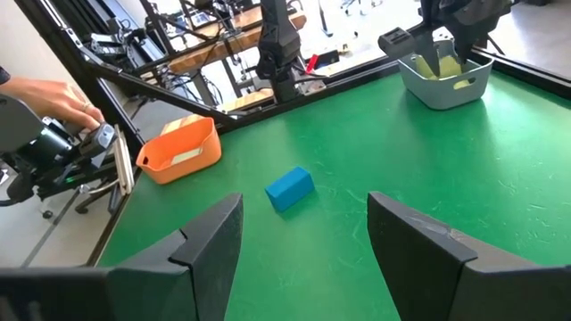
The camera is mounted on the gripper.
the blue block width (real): 0.039 meters.
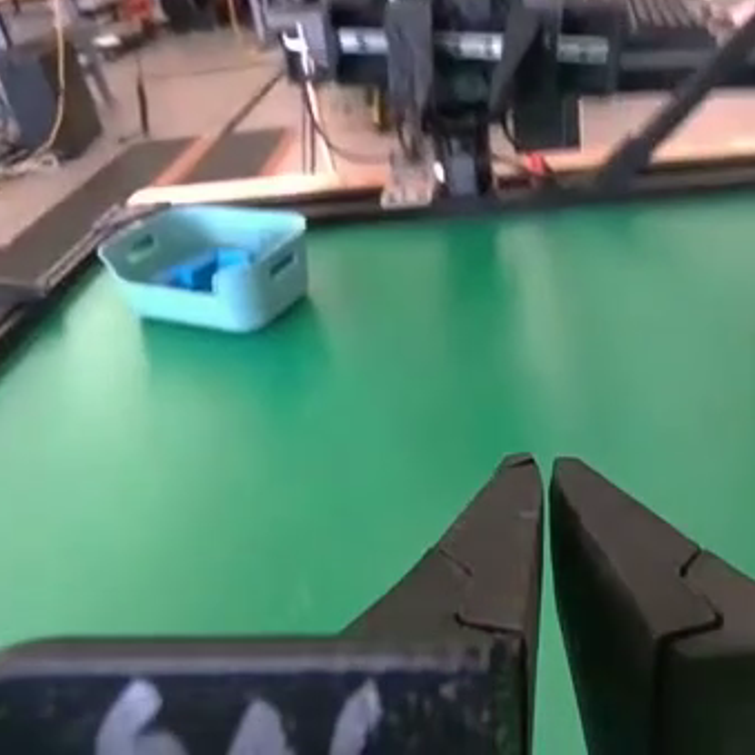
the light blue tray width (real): 0.171 meters.
